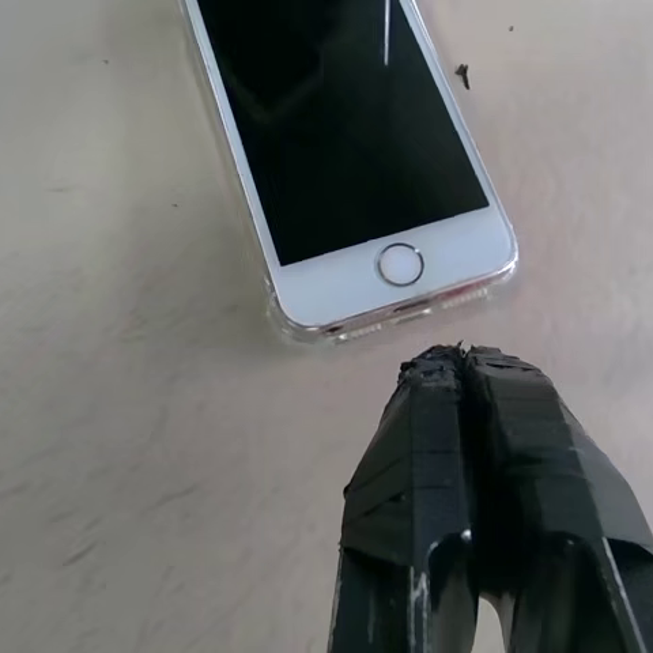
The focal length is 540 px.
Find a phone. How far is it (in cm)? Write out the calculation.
Pixel: (378, 221)
Opposite edges: (238, 177), (459, 110)
Size in the image = √((459 - 238)² + (177 - 110)²) = 231 px
Physical size ≈ 5.7 cm
Depth = focal length × physical size / size in the image = 540 × 5.7 / 231 = 13.3 cm
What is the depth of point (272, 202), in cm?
12.2
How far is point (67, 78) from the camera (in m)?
0.139
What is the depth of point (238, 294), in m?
0.130
